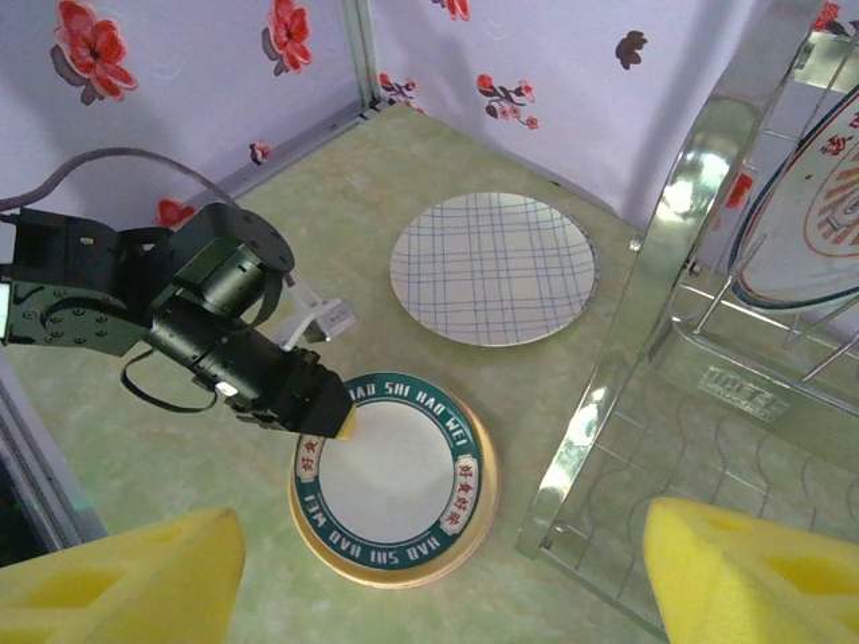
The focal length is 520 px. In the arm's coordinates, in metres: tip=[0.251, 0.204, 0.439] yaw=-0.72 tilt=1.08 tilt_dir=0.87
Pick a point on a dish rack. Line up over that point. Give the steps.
Dish rack: pixel (667, 262)
Going straight down, the gripper lands: below the image
Offset right in the image: about 0.095 m
Offset up in the image: about 0.126 m
Image right, in the arm's axes = (cos(yaw), sin(yaw)) = (cos(-0.72), sin(-0.72)) = (0.752, -0.659)
Image up, in the arm's axes = (-sin(yaw), cos(yaw)) = (0.659, 0.752)
Move = offset right * image right + offset up * image up = 0.095 * (0.752, -0.659) + 0.126 * (0.659, 0.752) = (0.154, 0.032) m
New position = tip + move = (0.251, 0.204) + (0.154, 0.032) = (0.405, 0.236) m
Distance to move = sqrt(0.154^2 + 0.032^2) = 0.157 m
Already lined up (within 0.02 m)? 0.157 >= 0.02, so no
